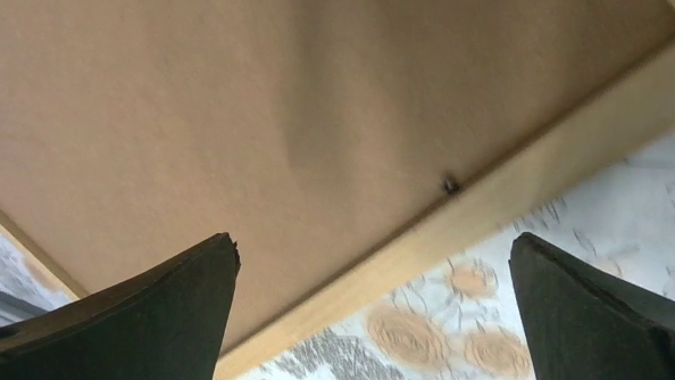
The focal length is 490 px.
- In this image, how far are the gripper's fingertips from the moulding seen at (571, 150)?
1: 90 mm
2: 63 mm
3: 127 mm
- 2
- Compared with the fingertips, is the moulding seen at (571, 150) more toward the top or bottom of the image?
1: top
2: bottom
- 1
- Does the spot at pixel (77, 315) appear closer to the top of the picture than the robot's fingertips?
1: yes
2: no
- 2
